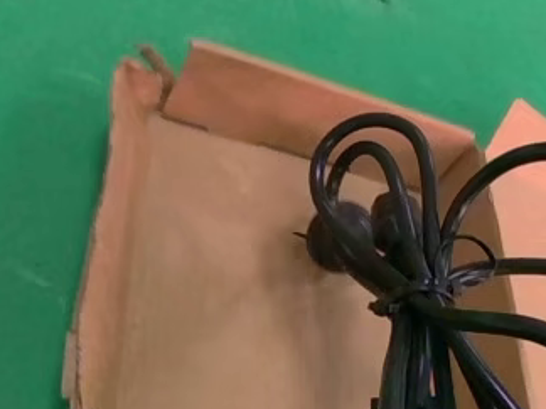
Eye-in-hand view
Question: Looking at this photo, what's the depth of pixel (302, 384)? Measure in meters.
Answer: 0.32

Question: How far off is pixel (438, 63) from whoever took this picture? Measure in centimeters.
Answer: 49

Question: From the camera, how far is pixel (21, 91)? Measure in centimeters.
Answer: 33

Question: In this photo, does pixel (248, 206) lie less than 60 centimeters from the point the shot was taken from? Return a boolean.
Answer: True

